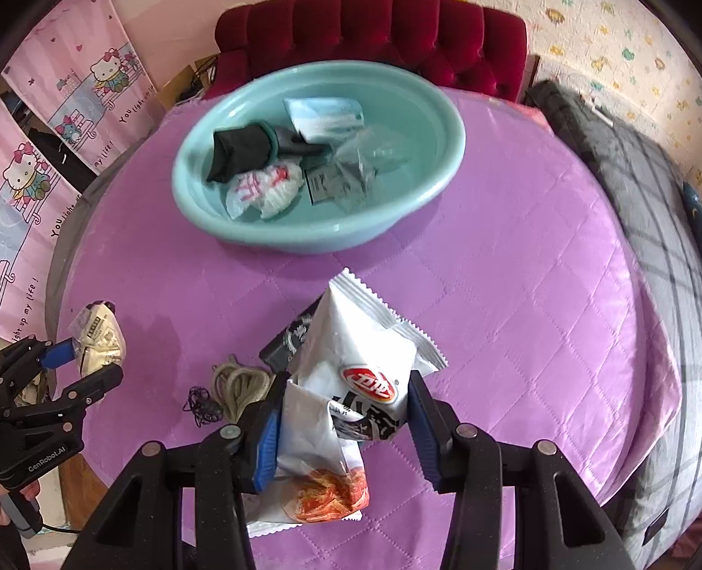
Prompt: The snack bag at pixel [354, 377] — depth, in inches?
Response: 3.5 inches

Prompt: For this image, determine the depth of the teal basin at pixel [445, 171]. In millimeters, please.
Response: 176 millimeters

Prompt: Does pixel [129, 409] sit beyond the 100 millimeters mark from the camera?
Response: Yes

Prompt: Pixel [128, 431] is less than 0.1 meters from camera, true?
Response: No

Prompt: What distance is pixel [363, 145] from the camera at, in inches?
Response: 9.2 inches

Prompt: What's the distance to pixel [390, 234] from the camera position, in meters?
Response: 0.267 meters

